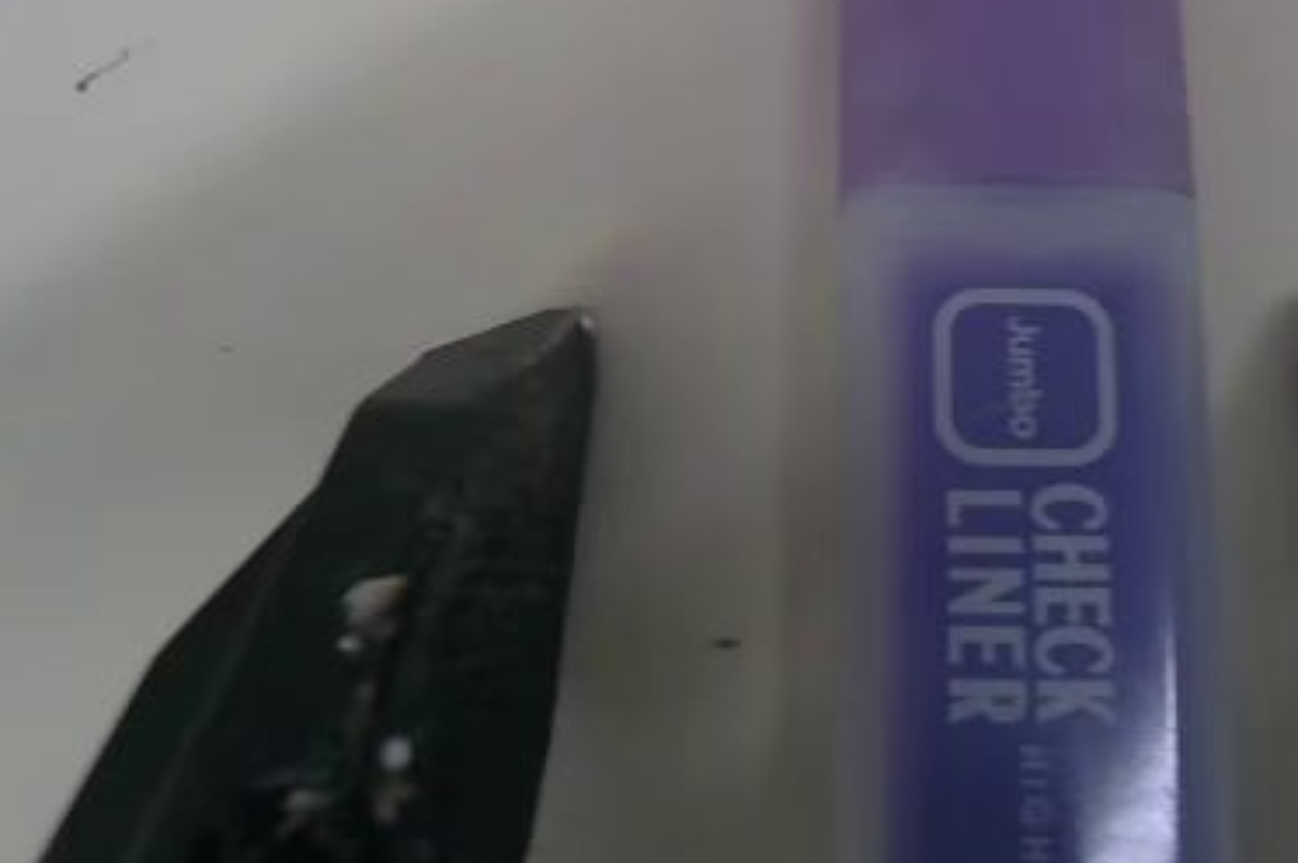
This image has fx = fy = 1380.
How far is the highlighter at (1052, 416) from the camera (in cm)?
9.0
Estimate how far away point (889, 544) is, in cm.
8.7
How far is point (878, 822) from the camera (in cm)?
8.2
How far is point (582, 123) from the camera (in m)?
0.112
